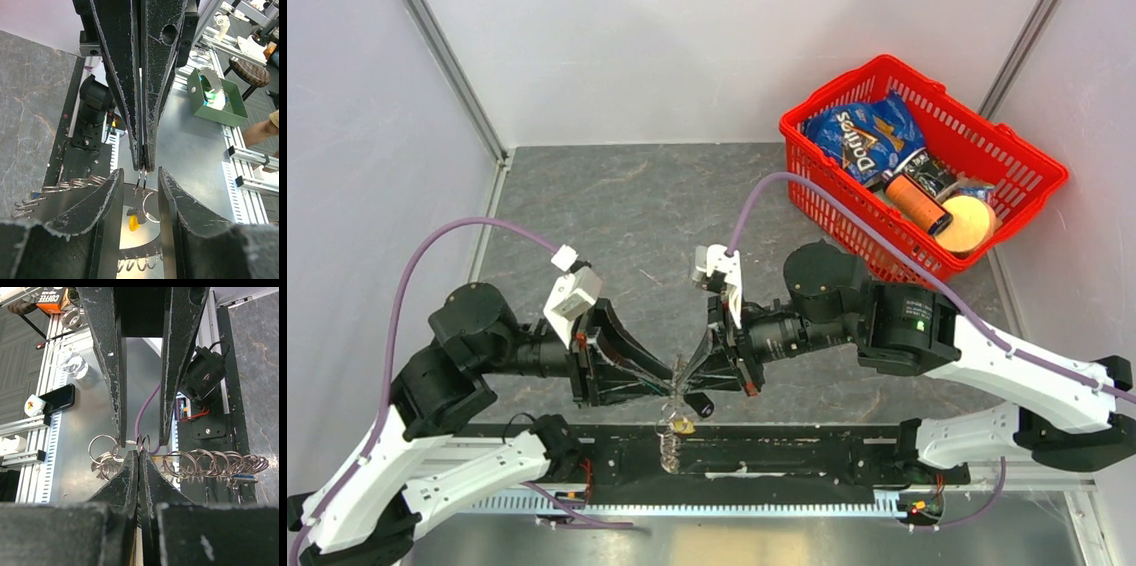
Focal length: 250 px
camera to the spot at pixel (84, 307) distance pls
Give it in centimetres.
~11.5 cm
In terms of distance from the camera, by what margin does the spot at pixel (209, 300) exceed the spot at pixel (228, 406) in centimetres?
~11.8 cm
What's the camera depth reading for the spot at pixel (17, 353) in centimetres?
~248.5 cm
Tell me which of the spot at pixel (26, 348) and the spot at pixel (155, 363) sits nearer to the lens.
the spot at pixel (155, 363)
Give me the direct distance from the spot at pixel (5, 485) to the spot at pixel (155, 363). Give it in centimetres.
~69.6 cm
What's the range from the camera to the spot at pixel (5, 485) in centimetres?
~90.8 cm
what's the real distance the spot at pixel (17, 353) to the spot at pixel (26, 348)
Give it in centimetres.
~12.3 cm
